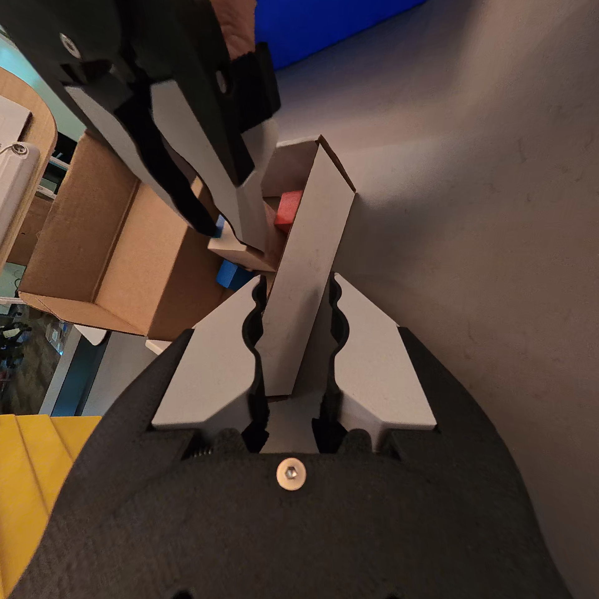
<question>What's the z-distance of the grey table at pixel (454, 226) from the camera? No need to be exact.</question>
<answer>I'd estimate 14 centimetres.</answer>
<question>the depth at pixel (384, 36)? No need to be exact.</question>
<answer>About 20 centimetres.</answer>
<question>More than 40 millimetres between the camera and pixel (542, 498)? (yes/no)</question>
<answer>yes</answer>
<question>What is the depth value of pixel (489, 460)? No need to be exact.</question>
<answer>It's roughly 6 centimetres from the lens.</answer>
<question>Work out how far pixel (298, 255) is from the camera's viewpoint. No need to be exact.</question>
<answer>About 15 centimetres from the camera.</answer>
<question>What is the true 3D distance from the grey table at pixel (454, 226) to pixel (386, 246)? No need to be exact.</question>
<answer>They're about 4 centimetres apart.</answer>
